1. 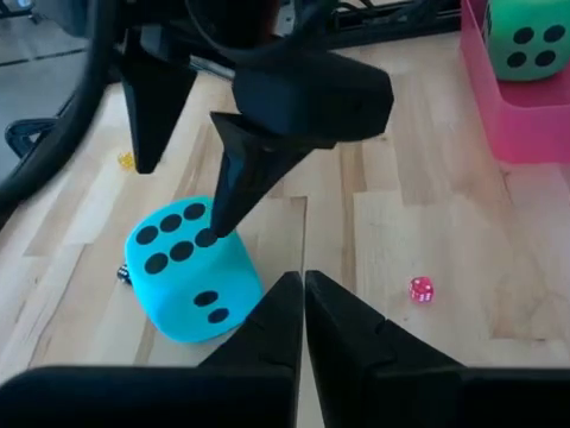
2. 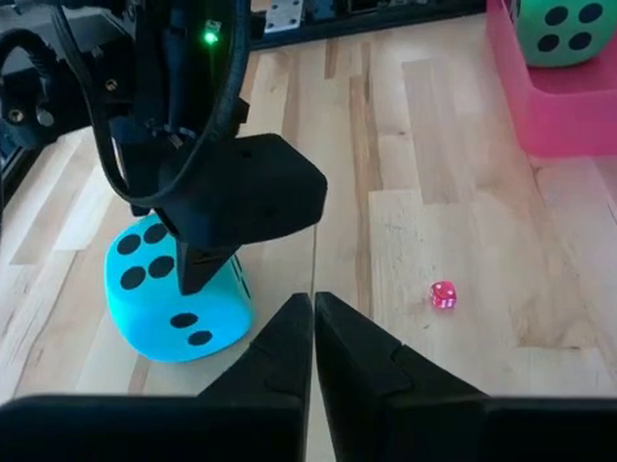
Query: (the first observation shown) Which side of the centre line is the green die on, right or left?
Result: right
